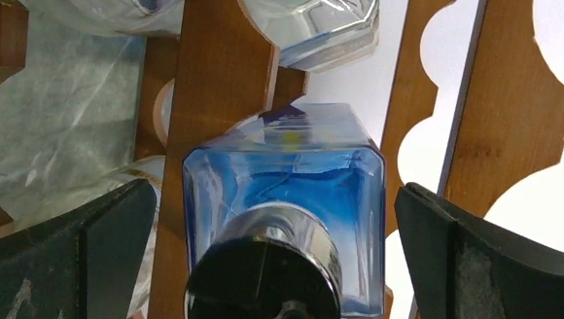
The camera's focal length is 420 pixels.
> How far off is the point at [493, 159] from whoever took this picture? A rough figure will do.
6 inches
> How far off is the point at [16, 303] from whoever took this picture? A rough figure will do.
3 inches
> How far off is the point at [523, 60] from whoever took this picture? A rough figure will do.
6 inches
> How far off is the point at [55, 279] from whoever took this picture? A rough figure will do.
4 inches
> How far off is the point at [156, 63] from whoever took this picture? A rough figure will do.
15 inches
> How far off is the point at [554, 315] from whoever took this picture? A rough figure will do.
2 inches
